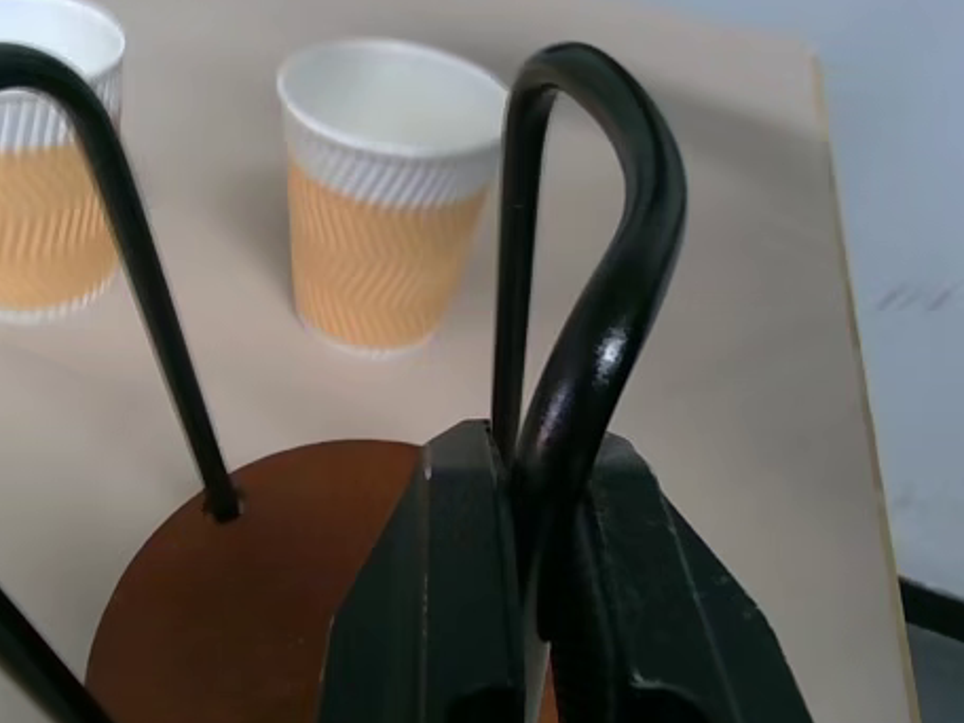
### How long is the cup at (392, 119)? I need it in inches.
approx. 4.0 inches

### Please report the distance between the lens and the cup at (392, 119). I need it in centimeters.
approx. 28.0 centimeters

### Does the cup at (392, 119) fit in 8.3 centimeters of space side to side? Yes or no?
yes

